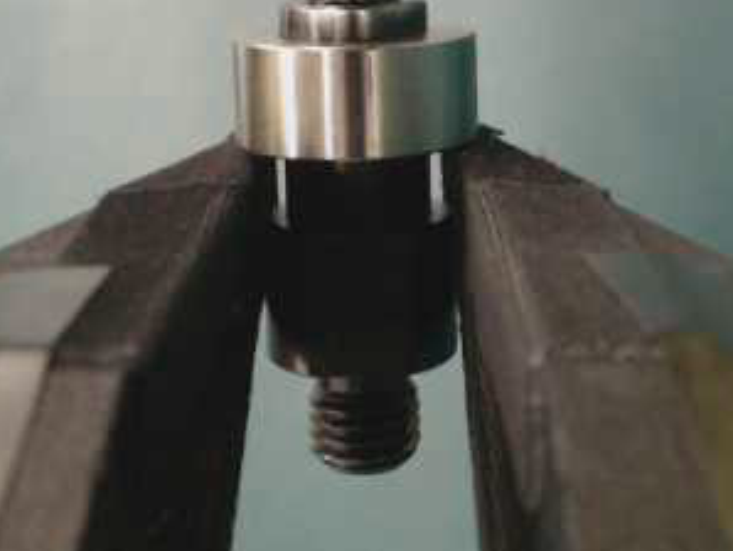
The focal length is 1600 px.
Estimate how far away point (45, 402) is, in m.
0.073
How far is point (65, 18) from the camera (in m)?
0.282
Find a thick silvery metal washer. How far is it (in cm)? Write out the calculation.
Position in the image: (362, 102)
Opposite edges: (237, 103), (476, 91)
Size in the image = √((476 − 237)² + (103 − 91)²) = 239 px
Actual size ≈ 2.3 cm
Depth = focal length × actual size ÷ size in the image = 1600 × 2.3 ÷ 239 = 15.4 cm
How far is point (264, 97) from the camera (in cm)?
15.0
